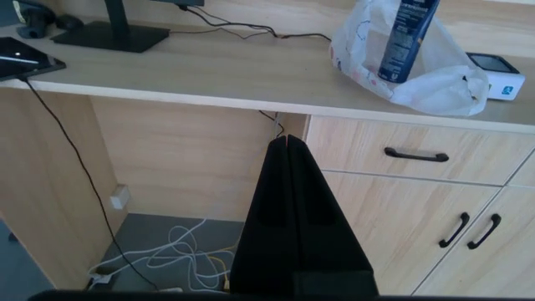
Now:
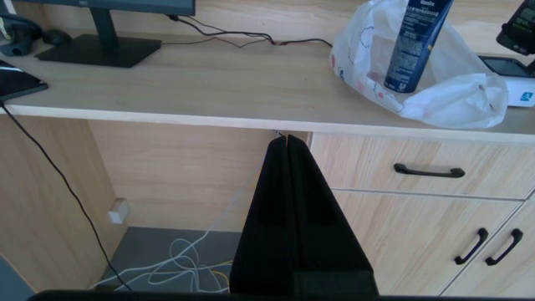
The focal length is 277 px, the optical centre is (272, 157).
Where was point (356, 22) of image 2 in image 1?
[354, 16]
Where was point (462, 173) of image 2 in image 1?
[446, 158]
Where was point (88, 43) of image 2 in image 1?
[99, 29]
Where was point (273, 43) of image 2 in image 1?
[276, 36]
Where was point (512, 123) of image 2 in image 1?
[494, 114]
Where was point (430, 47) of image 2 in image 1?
[420, 40]
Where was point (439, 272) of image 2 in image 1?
[425, 254]
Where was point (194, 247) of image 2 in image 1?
[192, 234]
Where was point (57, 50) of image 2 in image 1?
[70, 34]
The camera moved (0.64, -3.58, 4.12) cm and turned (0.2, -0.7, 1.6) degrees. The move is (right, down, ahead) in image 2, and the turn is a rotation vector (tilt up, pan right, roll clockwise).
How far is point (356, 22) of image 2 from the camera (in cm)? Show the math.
Same point in image 1: (354, 16)
Lens distortion: small
Corrected for the turn = (354, 16) rotated by (-0.2, 0.7, -1.6) degrees = (354, 14)
Disparity in y = 14 - 22 = -8 px, too small to triangulate
Depth by eye ≈ 54.8 cm
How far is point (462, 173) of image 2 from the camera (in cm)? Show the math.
Same point in image 1: (446, 158)
Lens distortion: small
Corrected for the turn = (446, 158) rotated by (-0.2, 0.7, -1.6) degrees = (451, 154)
Disparity in y = 154 - 173 = -19 px
Pixels from centre = 154 - 157 = -3 px
Depth = (focal length * move down - pixels from centre * move ahead) / disparity = (277 * (-3.58) - (-3) * 4.12) / (-19) = (-991.66 - (-12.36)) / (-19) = -979.3 / (-19) = 51.5 cm
